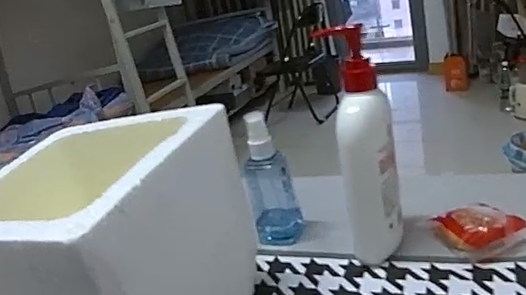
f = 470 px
If the image were rotated by 180 degrees, would the red snack packet located at 479,223 lie to the right or left of the blue spray bottle located at 271,181? Format: JSON Answer: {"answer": "left"}
Of the blue spray bottle located at 271,181 or the red snack packet located at 479,223, which one would someone be wrong to call the one on the right in this photo? Format: JSON Answer: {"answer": "the blue spray bottle"}
